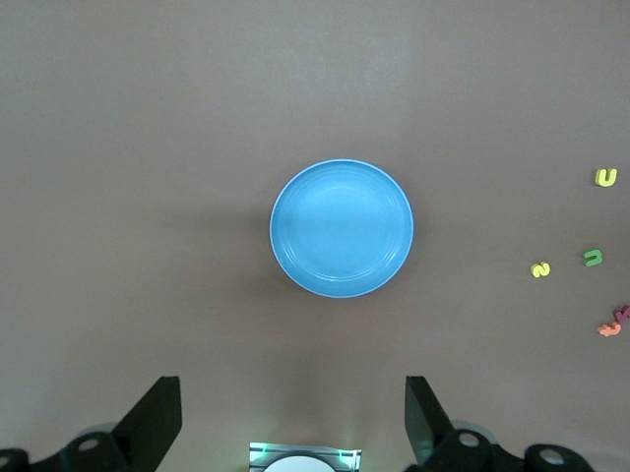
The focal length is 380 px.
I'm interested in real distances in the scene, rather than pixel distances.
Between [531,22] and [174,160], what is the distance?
0.494 metres

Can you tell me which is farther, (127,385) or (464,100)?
(127,385)

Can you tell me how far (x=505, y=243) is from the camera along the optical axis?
55.5 centimetres

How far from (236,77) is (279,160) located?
0.119 m

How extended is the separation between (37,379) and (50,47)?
50.2 cm

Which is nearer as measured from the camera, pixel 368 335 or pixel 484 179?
pixel 484 179

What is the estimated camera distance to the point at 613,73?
0.492 meters

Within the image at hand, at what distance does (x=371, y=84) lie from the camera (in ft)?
1.620

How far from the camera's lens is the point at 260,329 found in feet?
1.938

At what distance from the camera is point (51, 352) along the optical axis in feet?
1.969

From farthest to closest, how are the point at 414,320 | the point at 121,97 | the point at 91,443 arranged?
1. the point at 414,320
2. the point at 121,97
3. the point at 91,443

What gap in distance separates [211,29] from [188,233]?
0.886 feet

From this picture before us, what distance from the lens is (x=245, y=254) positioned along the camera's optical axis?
1.827 feet

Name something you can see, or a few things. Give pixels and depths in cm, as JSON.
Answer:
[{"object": "blue plate", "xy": [341, 227], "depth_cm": 54.0}]

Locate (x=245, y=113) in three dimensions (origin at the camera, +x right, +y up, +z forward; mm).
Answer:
(-96, 168, 503)

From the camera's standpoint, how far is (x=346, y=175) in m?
0.519

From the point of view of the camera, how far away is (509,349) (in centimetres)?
60.4

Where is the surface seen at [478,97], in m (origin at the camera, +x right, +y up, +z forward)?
(0.212, 0.188, 0.499)
